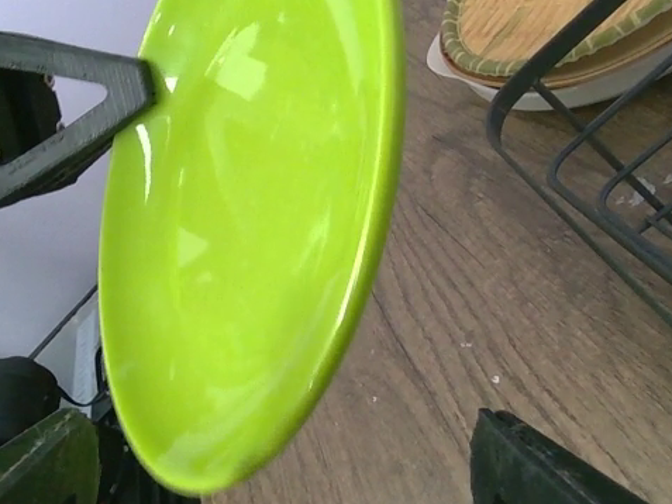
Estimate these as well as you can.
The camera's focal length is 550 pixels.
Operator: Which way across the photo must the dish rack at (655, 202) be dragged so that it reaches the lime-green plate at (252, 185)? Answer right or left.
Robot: left
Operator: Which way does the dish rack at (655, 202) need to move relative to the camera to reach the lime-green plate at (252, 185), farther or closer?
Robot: closer
